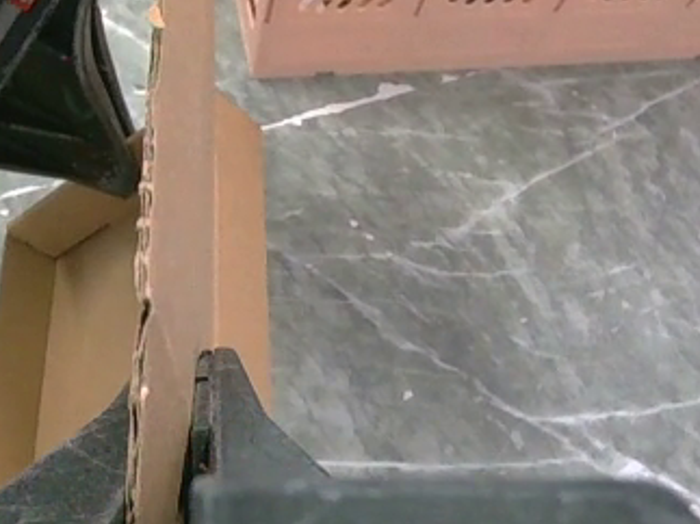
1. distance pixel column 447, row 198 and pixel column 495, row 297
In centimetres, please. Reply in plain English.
That's roughly 6.0 cm.
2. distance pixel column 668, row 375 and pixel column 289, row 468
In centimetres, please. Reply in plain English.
That's roughly 39.5 cm.
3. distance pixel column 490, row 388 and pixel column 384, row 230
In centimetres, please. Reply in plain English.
That's roughly 9.5 cm.
